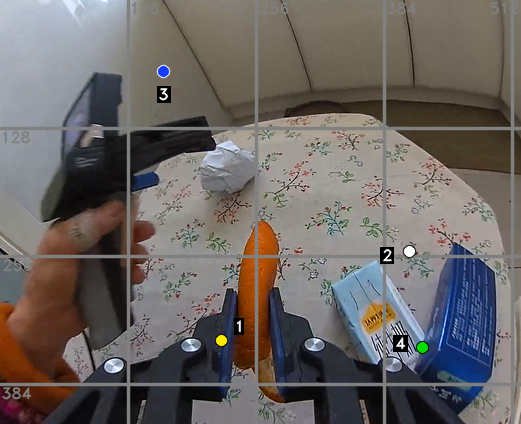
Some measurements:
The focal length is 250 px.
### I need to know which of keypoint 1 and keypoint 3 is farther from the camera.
keypoint 3

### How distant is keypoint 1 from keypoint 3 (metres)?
0.881 m

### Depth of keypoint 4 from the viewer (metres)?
0.140 m

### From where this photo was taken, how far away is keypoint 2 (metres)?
0.230 m

